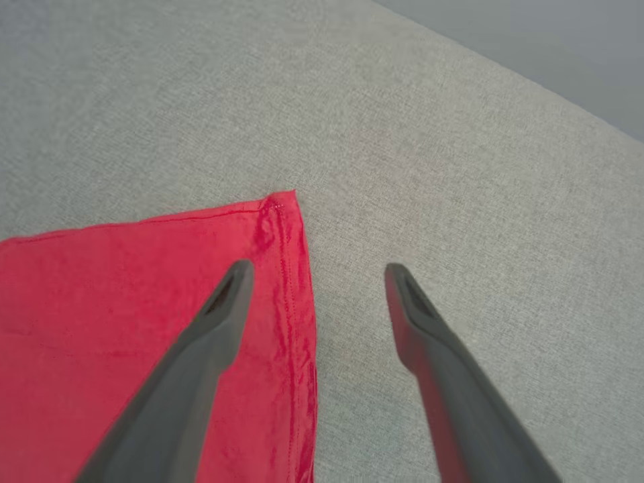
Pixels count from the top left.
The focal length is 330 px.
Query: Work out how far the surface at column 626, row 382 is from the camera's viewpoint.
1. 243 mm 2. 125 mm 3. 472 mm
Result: 1
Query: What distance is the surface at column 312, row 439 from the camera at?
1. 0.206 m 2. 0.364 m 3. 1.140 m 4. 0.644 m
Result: 1
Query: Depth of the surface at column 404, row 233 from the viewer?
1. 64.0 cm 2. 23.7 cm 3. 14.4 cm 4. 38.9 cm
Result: 2
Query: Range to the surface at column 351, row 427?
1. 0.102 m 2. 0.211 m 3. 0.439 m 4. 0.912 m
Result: 2
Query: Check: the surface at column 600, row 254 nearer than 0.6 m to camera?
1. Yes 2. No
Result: 1
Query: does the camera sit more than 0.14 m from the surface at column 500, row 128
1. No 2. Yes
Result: 2
